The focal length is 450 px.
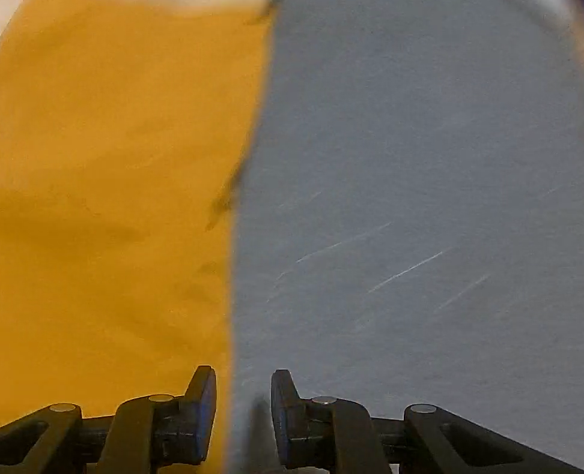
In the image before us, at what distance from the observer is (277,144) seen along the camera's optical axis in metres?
0.26

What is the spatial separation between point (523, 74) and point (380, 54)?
0.829 feet

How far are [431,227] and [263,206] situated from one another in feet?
0.38

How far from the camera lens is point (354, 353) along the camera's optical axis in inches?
8.65

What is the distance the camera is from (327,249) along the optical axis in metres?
0.24

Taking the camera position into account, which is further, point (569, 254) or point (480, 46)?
point (480, 46)

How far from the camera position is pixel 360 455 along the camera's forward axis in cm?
7.3

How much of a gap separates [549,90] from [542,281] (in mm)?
320

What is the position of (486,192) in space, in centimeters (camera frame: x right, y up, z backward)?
(15.1, 3.6, -32.6)

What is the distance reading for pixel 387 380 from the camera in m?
0.22

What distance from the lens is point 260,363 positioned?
19.7 cm

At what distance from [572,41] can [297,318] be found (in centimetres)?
86.0

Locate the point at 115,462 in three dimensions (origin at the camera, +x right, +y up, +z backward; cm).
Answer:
(-2.9, -3.8, -6.5)

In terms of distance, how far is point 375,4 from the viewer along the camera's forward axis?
15.14 inches

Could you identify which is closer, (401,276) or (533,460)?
(533,460)

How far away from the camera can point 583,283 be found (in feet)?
1.15

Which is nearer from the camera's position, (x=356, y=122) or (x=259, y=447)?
(x=259, y=447)
